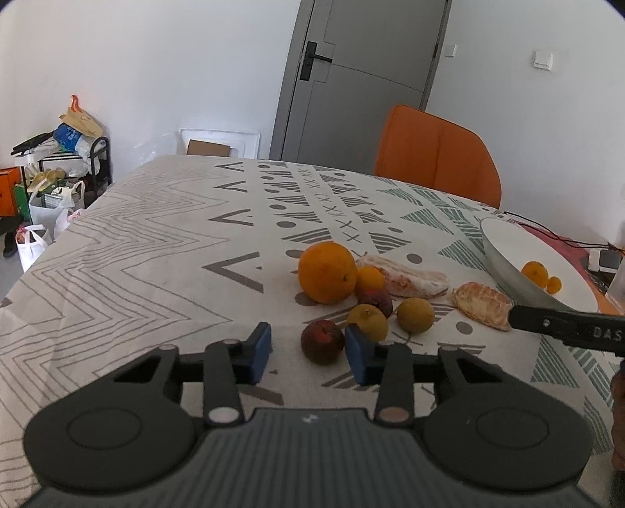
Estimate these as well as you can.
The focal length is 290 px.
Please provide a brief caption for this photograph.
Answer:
Gripper facing assorted fruit on a patterned tablecloth
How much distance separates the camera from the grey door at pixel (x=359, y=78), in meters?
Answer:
1.401 metres
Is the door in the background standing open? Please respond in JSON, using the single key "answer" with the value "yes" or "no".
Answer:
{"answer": "no"}
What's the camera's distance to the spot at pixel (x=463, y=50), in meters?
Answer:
1.125 metres
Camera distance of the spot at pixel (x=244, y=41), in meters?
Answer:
1.183 metres
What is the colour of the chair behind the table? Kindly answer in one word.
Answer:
Orange
